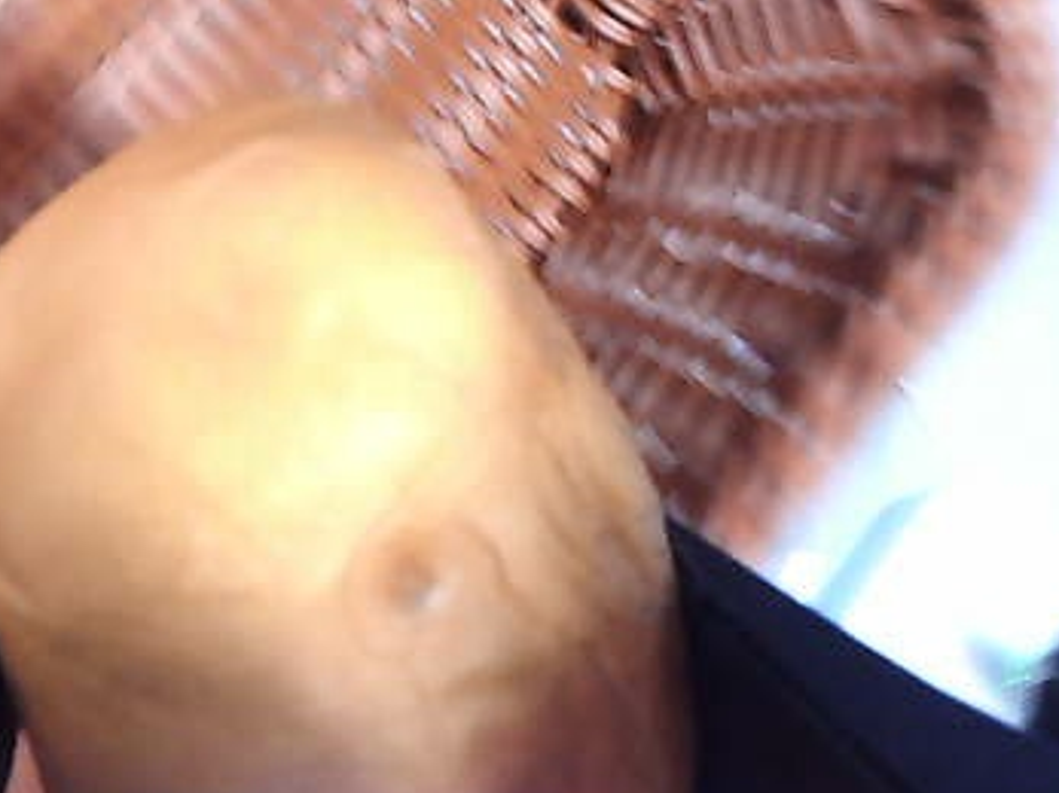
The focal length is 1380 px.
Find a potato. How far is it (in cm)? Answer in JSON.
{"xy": [300, 504], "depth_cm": 9.4}
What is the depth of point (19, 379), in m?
0.099
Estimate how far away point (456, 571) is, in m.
0.098
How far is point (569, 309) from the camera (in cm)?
25.6
